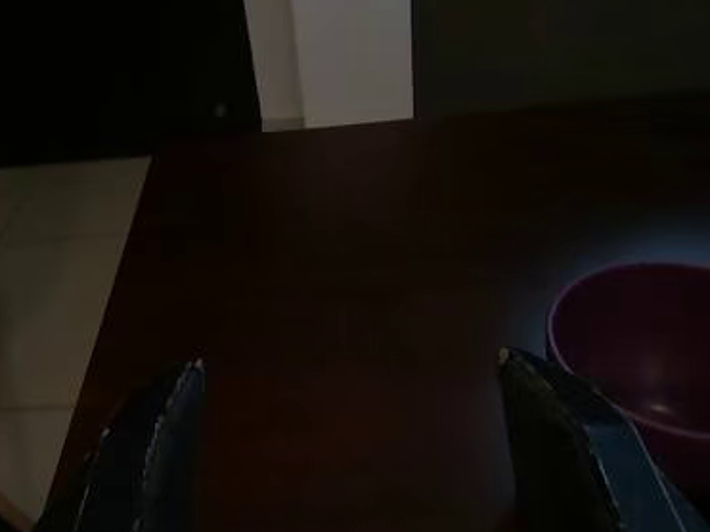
[INFO] camera range to the spot at [288, 278]: 458 millimeters
[INFO] the spot at [397, 247] vs the cup near [693, 364] nearer camera: the cup near [693, 364]
[INFO] the spot at [173, 226] distance from lens: 513 millimeters
[INFO] the spot at [576, 194] depth value: 508 millimeters
[INFO] depth reading for the spot at [406, 402]: 371 millimeters
[INFO] the spot at [571, 441] distance to camera: 85 millimeters
